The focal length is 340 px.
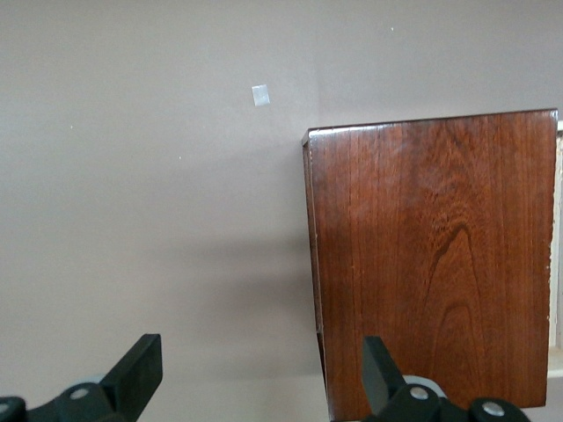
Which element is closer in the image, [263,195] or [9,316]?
[263,195]

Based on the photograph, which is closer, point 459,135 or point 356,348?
point 459,135

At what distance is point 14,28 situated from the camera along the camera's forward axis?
52.6cm

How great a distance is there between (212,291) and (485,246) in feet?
1.386

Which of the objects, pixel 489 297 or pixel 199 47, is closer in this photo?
pixel 489 297

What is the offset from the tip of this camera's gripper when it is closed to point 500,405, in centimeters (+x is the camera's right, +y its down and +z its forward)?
(7.0, -0.9, -7.1)

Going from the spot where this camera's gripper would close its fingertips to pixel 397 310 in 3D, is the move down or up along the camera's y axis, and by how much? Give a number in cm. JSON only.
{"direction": "down", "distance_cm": 4.4}

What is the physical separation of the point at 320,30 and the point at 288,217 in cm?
29.8

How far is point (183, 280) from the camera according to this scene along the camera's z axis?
59.0cm

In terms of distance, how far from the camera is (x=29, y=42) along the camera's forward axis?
52.9 cm

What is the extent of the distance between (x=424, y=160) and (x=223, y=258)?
36.6cm

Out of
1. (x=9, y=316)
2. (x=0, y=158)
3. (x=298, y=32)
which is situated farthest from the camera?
(x=9, y=316)

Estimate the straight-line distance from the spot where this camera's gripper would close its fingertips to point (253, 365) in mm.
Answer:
500

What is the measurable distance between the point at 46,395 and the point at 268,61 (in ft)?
2.351

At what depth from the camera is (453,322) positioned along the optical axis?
380 millimetres

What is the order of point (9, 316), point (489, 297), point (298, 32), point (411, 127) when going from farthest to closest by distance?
point (9, 316) > point (298, 32) > point (489, 297) > point (411, 127)

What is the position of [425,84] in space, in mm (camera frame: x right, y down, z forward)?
(223, -205, 534)

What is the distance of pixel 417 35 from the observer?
52.3 centimetres

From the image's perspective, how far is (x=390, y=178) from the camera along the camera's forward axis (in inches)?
13.93

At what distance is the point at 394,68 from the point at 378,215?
296 mm

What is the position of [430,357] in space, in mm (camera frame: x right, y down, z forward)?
(167, 163, 387)

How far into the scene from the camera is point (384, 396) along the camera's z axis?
0.115m

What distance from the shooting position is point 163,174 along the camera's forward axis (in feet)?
1.840

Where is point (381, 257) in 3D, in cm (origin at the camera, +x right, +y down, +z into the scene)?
(10.5, 4.6, 36.7)

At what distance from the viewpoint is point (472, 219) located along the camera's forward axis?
0.361m

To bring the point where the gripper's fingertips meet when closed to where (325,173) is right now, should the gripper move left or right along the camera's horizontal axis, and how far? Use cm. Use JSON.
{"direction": "right", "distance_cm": 5.3}

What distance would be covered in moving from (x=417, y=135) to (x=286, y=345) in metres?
0.430
